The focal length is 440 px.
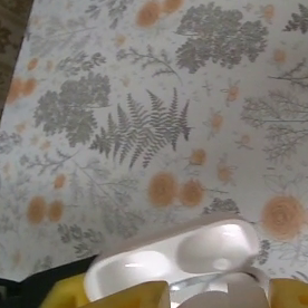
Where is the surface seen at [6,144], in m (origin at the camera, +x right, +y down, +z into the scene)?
(-0.226, -0.016, 0.712)

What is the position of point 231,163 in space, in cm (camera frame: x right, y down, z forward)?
(8.0, 1.0, 44.3)

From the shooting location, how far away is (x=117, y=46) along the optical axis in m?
0.600

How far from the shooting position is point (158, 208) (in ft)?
1.611

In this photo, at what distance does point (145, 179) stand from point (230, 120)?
0.408 ft

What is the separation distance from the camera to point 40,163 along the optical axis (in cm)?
64.4

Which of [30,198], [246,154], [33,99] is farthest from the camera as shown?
[33,99]

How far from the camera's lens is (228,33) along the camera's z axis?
484mm

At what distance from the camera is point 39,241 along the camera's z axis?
1.986 feet

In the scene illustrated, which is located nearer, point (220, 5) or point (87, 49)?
point (220, 5)

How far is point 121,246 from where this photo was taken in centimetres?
15.2

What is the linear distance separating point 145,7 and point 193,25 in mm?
95

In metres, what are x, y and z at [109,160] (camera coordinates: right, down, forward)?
(-0.053, 0.007, 0.558)

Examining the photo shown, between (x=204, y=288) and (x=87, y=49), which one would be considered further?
(x=87, y=49)

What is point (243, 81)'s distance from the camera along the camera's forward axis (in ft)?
1.496

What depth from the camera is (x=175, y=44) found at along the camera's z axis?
1.744 ft

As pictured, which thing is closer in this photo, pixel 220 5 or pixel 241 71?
pixel 241 71

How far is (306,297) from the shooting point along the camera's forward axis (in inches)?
3.11

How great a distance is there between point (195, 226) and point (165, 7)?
46.5 cm

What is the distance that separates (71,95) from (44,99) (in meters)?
0.063

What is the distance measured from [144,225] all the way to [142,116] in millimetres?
133

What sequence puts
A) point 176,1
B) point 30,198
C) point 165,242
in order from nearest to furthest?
1. point 165,242
2. point 176,1
3. point 30,198

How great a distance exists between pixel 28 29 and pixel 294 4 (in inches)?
18.92
